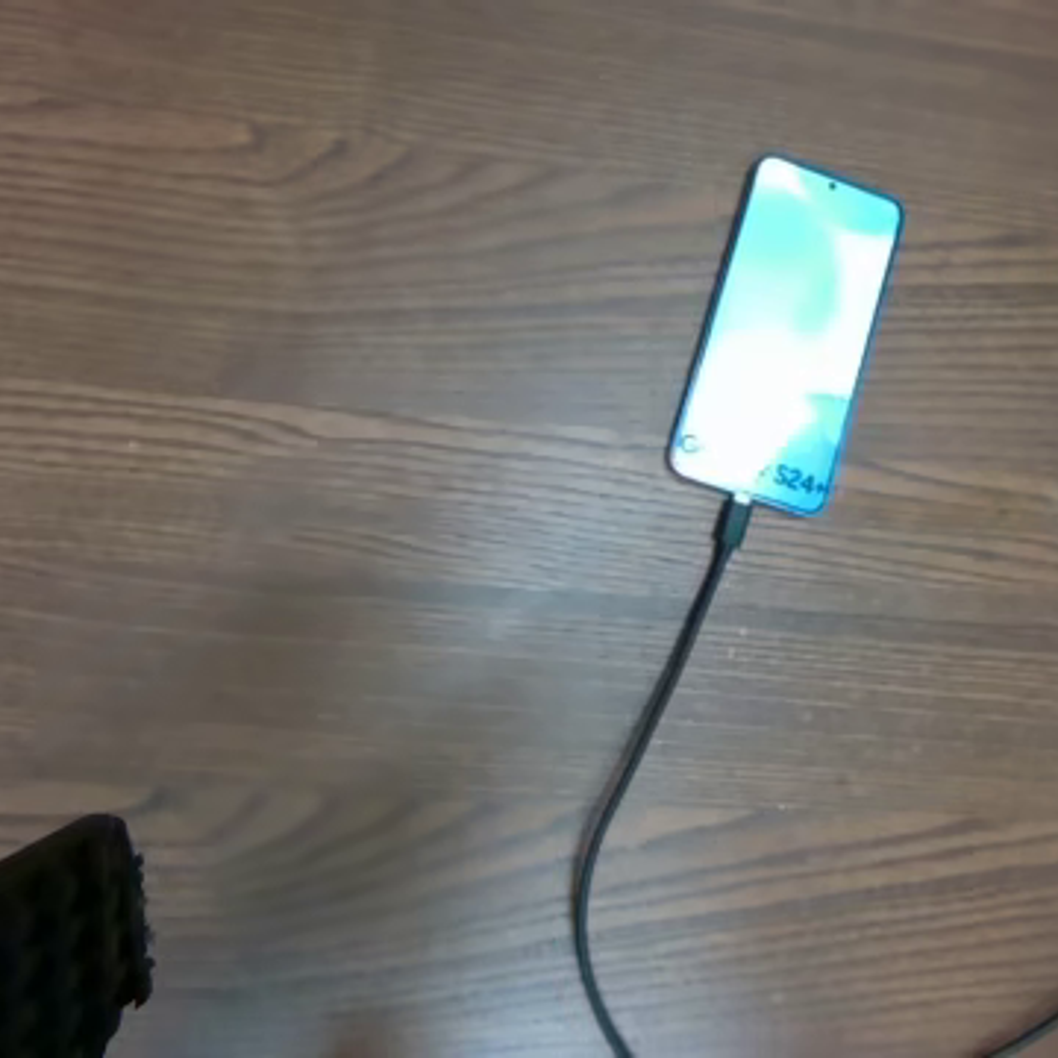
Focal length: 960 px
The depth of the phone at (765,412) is 43.3 centimetres.
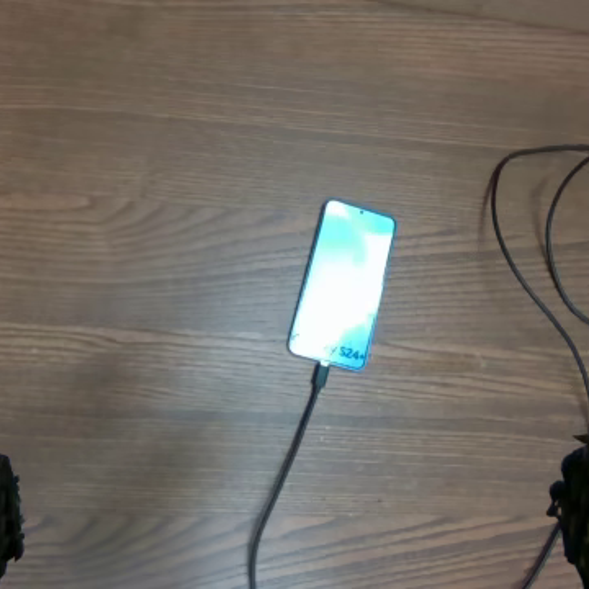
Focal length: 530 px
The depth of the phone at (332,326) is 50.6 centimetres.
